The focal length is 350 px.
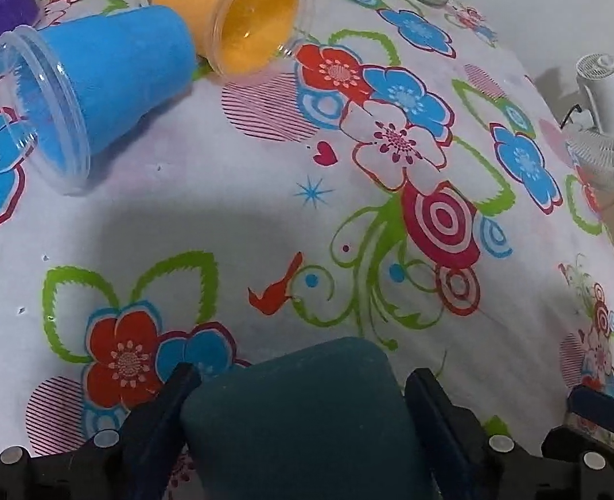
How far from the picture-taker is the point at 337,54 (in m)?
0.227

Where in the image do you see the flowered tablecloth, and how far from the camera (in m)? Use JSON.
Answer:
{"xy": [194, 220], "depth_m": 0.145}

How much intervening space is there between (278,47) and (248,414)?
203mm

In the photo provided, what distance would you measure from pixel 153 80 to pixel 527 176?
256mm

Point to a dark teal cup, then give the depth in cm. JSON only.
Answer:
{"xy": [313, 450], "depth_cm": 7.9}

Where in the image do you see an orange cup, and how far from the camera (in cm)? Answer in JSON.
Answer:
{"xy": [240, 13], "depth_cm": 17.8}

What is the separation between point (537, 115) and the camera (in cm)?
29.3

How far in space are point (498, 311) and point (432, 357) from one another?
53mm

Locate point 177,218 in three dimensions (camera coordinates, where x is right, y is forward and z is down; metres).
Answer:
(-0.055, 0.143, -0.014)

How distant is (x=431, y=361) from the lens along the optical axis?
0.477ft

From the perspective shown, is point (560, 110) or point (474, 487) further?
point (560, 110)

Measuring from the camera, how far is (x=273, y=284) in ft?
0.465

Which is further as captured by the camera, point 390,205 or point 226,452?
point 390,205

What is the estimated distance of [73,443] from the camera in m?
0.094

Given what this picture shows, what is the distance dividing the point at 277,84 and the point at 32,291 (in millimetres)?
170

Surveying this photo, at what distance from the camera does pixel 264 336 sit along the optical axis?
13.2 cm

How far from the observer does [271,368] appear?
0.095 m

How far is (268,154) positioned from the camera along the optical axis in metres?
0.169

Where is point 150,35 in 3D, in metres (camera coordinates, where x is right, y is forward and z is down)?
(-0.065, 0.119, -0.092)

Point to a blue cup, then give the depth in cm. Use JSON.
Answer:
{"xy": [89, 81], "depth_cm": 9.7}

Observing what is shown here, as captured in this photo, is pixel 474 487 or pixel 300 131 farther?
pixel 300 131
